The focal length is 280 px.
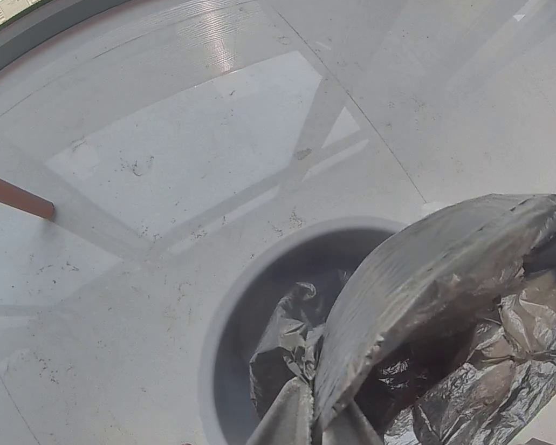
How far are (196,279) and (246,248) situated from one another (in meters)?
0.086

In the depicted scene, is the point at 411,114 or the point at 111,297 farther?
the point at 411,114

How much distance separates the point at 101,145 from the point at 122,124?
0.157 feet

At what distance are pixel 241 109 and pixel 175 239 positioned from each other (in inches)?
9.44

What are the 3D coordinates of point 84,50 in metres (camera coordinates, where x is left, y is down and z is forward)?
(0.387, -0.341, 0.449)

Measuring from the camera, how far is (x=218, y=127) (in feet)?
1.472

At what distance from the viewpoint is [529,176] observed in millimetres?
552

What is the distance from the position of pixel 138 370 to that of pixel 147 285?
0.407 ft

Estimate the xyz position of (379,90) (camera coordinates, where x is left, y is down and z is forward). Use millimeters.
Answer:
(-200, -270, 518)

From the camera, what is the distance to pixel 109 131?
422 mm

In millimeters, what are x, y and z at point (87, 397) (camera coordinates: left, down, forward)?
(287, 250, 325)

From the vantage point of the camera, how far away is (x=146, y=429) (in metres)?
0.327

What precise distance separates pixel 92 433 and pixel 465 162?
838mm

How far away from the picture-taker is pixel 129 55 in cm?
45.7

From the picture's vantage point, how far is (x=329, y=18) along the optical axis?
549 mm

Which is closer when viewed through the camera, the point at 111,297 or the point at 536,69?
the point at 111,297

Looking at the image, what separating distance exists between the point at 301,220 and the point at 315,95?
0.240m

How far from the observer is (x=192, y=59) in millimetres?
472

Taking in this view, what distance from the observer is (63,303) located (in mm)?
354

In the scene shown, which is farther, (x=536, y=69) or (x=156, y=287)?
(x=536, y=69)

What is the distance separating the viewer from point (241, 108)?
18.19 inches
